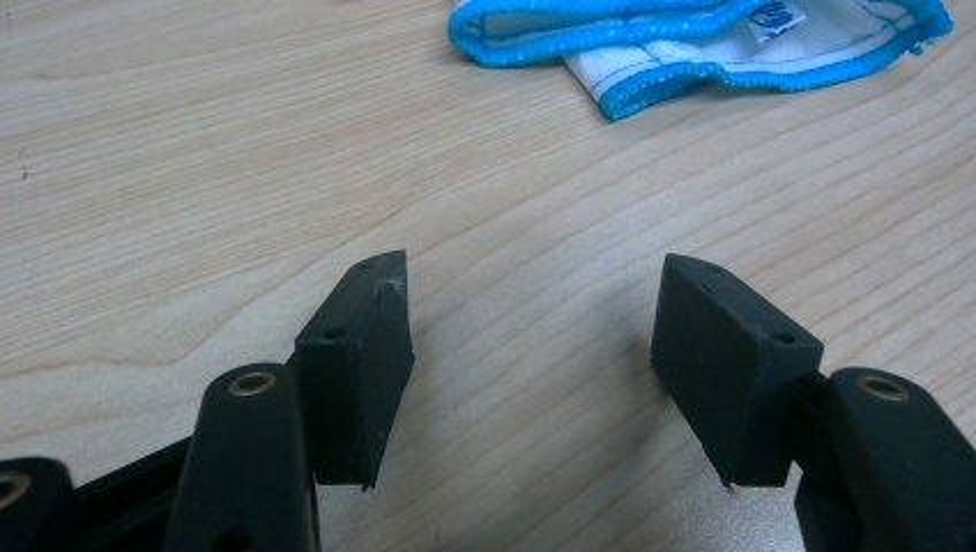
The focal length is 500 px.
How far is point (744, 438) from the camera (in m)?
0.069
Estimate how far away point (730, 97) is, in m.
0.146
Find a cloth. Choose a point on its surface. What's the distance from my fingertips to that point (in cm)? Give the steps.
Where the fingertips would meet: at (532, 285), depth ~ 11.2 cm
Cloth: at (638, 47), depth ~ 14.3 cm
Forward = object depth - fingertip depth = 14.3 - 11.2 = 3.1 cm
Right of the fingertips ~ 3.3 cm
Down from the fingertips ~ -6.8 cm
Distance = sqrt(forward**2 + right**2 + down**2) = sqrt(3.1**2 + 3.3**2 + (-6.8)**2) = 8.2 cm
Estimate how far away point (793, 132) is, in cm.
14.0
